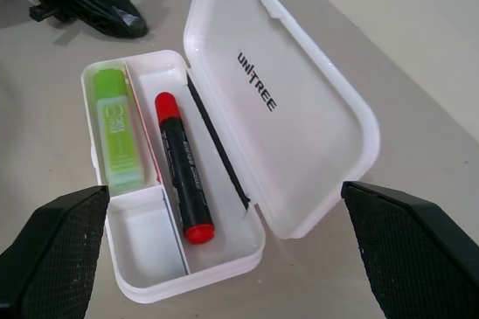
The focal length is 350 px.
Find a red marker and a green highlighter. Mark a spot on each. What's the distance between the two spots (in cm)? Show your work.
Red marker: at (197, 225), depth ≈ 19.3 cm
Green highlighter: at (121, 159), depth ≈ 22.3 cm
Gap across the image ≈ 6.2 cm
Depth gap = 22.3 - 19.3 = 3.0 cm
Distance = √(gap across the image² + depth gap²) = √(6.2² + 3.0²) = 6.9 cm
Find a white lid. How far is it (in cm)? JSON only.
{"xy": [302, 142], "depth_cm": 16.9}
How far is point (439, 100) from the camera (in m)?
0.282
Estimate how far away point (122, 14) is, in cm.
32.2
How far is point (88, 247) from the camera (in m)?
0.085
